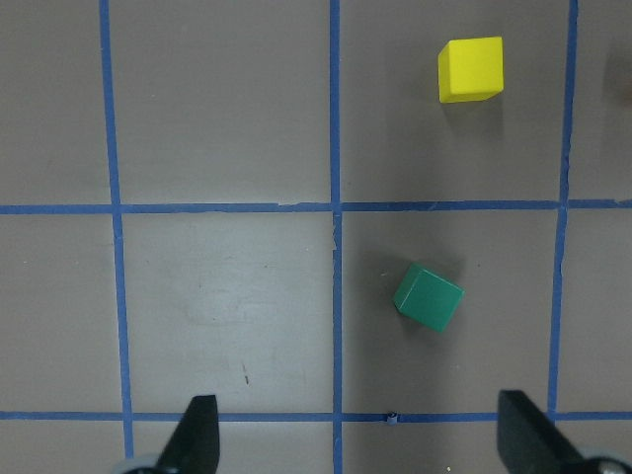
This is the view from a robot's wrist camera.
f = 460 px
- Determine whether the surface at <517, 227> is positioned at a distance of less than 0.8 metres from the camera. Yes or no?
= yes
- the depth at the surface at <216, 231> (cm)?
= 49.8
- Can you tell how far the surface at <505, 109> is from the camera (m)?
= 0.477
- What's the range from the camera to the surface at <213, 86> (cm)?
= 48.1
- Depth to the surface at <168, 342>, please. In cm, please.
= 51.3
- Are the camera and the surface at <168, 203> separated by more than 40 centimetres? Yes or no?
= yes
